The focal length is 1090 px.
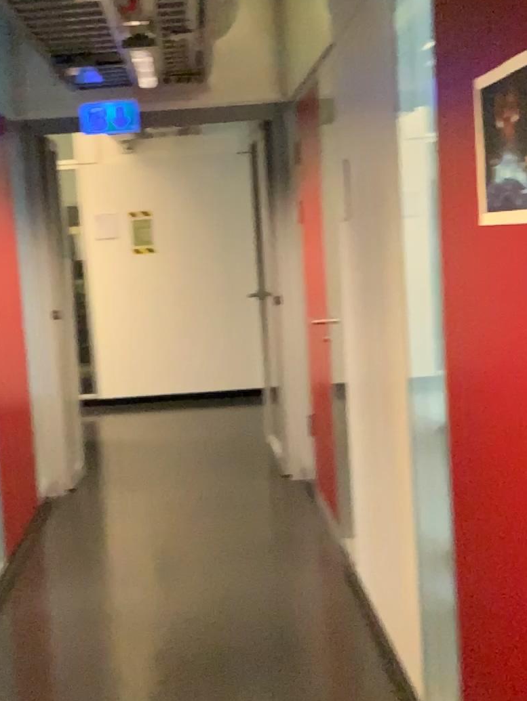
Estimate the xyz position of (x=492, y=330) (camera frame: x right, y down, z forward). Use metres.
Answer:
(0.42, -0.04, 2.06)

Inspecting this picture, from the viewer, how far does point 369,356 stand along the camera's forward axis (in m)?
3.39

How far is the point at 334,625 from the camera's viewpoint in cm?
403

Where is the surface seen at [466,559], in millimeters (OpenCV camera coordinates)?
(427, 443, 2338)

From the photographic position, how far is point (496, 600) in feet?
6.98

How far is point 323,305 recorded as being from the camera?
15.0 ft

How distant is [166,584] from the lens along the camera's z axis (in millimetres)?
4558

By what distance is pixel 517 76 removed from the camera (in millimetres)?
1779

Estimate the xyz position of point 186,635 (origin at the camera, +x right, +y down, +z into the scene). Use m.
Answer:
(-0.28, 1.05, 3.98)

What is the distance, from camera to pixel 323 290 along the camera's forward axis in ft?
14.8

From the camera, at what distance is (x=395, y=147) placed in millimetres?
2983

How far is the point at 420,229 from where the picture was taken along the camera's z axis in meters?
2.91
